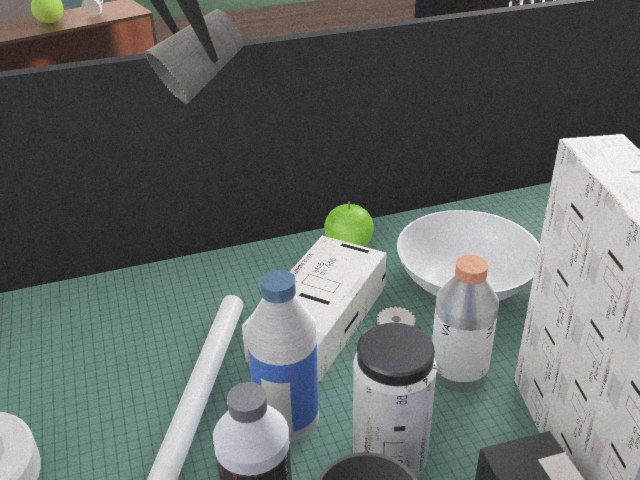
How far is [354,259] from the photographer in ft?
2.71

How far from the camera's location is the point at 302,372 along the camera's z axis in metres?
0.63

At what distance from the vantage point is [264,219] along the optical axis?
1.08 meters

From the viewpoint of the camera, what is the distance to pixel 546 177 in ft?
4.00

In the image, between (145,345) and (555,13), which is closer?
(145,345)

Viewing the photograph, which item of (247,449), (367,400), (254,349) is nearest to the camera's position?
(247,449)

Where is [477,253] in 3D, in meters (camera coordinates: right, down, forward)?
(0.201, 0.017, 0.906)

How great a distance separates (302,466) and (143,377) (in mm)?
206

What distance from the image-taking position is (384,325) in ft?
1.97

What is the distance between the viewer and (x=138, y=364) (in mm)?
765

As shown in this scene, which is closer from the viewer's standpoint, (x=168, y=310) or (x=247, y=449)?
(x=247, y=449)

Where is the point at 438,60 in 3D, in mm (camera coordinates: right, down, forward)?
(172, -260, 1027)

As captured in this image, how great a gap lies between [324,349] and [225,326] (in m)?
0.12

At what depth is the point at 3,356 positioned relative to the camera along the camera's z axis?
77.9cm

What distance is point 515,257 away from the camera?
0.88 meters

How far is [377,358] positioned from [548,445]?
0.16m

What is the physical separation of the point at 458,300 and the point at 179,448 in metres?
0.29
